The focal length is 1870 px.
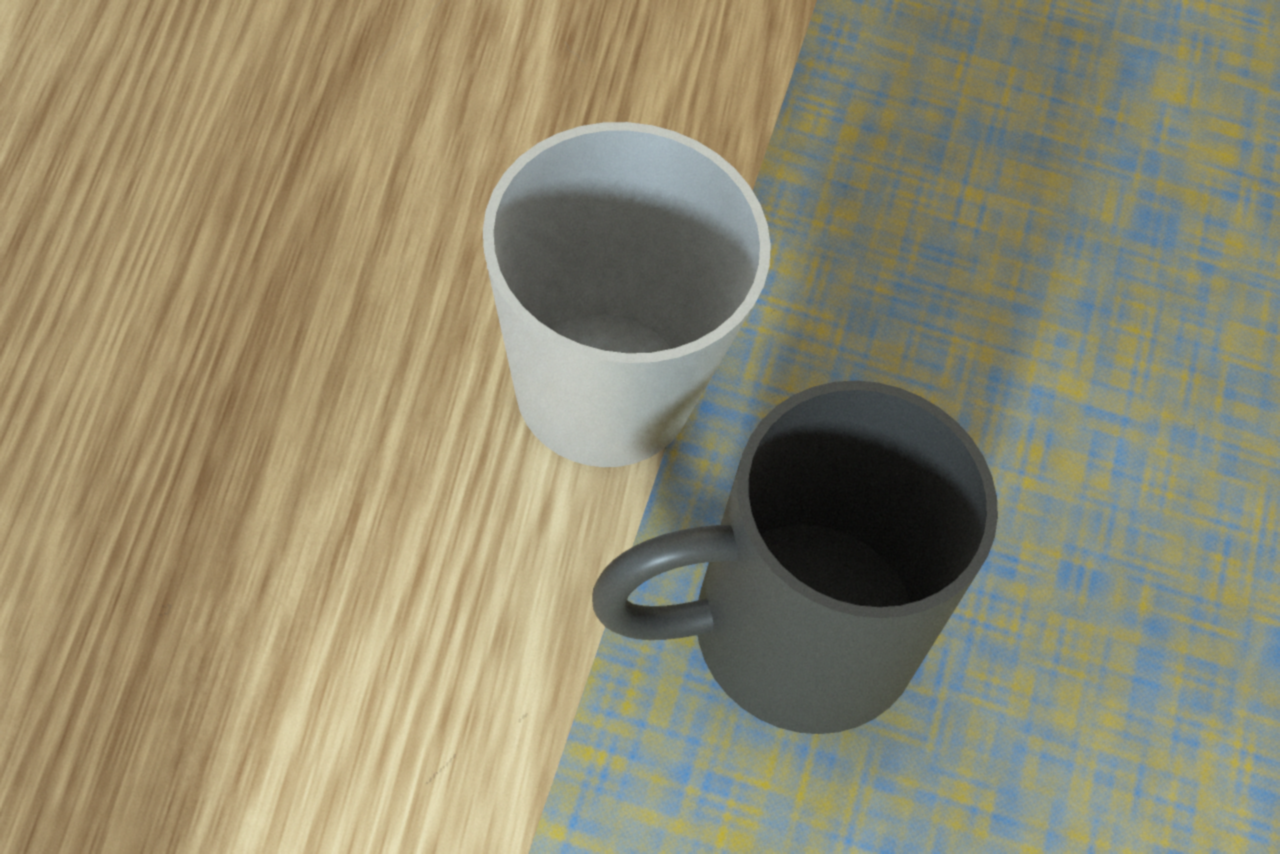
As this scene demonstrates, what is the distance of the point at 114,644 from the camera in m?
0.55

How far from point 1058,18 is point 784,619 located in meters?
0.31

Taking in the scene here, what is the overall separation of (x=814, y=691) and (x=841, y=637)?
0.04 m

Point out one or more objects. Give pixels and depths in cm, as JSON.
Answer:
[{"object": "mug", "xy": [844, 531], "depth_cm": 58.6}]

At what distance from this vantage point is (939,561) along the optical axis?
54.5cm

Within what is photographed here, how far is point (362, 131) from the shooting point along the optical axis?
64.9cm

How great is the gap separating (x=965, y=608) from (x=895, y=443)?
0.08 meters

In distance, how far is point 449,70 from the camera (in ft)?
2.18

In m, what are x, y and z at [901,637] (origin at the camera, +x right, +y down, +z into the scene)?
(0.069, 0.056, 0.495)

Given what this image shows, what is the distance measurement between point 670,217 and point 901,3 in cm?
17.9

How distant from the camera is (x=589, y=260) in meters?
0.59

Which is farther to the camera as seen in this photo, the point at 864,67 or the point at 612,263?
the point at 864,67

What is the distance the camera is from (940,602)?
19.01 inches

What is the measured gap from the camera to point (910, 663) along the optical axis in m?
0.53

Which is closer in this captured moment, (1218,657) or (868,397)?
(868,397)

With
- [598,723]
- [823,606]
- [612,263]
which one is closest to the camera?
[823,606]

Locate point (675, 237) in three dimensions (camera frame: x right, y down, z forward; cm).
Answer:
(1.1, -5.9, 57.9)

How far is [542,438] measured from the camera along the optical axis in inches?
23.31
